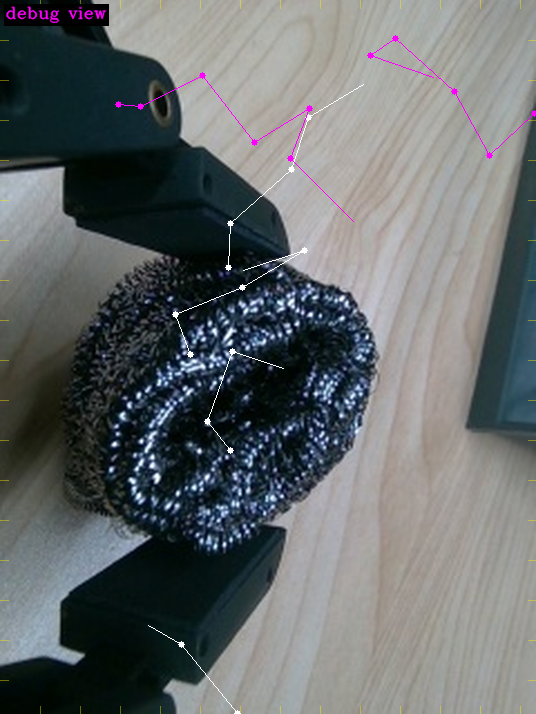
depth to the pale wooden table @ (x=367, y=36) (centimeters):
17.9
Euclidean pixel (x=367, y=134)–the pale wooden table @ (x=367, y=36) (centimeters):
4.0
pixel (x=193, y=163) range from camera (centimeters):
6.7
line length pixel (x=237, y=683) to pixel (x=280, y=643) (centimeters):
1.5
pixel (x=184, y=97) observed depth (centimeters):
13.8
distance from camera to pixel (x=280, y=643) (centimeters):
13.8
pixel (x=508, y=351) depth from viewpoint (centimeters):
18.7
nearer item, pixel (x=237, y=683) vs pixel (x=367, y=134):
pixel (x=237, y=683)
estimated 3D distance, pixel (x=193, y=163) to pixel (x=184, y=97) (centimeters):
8.6
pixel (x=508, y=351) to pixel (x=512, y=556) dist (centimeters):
8.3
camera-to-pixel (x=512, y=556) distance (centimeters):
19.4
